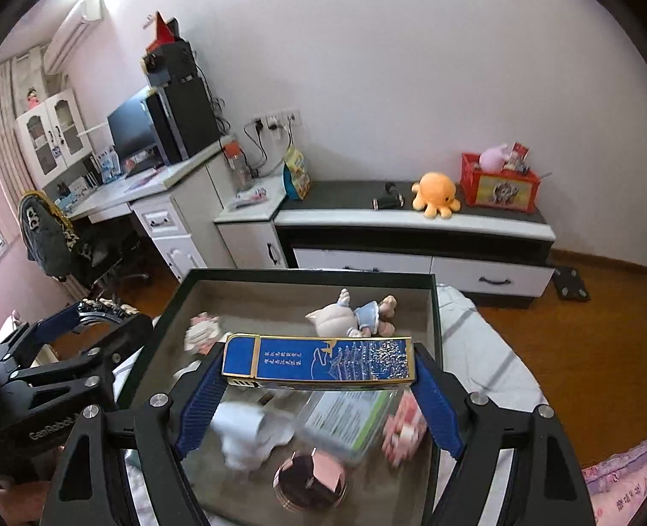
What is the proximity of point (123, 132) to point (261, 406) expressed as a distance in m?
1.718

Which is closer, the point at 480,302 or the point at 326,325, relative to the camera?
the point at 326,325

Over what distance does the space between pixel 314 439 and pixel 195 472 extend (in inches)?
4.96

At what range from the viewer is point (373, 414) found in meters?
0.166

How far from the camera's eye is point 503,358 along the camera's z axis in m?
0.201

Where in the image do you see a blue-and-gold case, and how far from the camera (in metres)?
(319, 359), 0.095 metres

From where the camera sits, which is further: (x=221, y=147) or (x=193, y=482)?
(x=221, y=147)

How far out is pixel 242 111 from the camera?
1.107 metres

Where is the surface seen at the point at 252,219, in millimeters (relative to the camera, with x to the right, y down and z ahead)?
(-296, -185, 1063)

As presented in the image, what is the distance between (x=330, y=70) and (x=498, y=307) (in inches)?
50.56

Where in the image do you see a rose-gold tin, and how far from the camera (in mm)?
(308,480), 119 mm

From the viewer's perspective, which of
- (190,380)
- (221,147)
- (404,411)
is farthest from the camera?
(221,147)

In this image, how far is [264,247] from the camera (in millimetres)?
1166

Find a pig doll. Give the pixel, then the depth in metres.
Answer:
(351,316), 0.234 metres

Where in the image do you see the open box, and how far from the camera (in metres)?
[434, 327], 0.202 metres

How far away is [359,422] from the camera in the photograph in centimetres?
16.3

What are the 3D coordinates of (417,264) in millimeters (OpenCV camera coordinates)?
(377, 3, 1008)

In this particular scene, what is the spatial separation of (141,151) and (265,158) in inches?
30.54

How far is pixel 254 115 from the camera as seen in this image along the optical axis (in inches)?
43.87

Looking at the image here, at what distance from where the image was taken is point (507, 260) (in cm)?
86.1

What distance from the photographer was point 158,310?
136.5 centimetres
